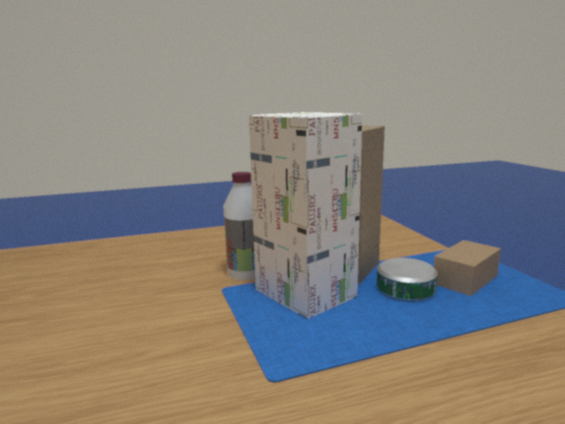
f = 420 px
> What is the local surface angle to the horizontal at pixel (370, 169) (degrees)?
90°.
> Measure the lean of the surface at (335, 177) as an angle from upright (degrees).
0°.
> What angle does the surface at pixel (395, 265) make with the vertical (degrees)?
90°.
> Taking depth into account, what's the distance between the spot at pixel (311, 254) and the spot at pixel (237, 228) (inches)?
6.5 in.
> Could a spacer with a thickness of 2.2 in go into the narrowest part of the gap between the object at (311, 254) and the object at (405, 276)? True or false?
False.
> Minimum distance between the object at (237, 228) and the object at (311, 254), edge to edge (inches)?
1.5 in.
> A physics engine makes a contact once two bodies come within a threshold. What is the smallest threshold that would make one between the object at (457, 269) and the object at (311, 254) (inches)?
5.0 in.
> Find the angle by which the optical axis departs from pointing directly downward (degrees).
75°.
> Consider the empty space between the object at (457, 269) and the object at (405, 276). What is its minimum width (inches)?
0.2 in.
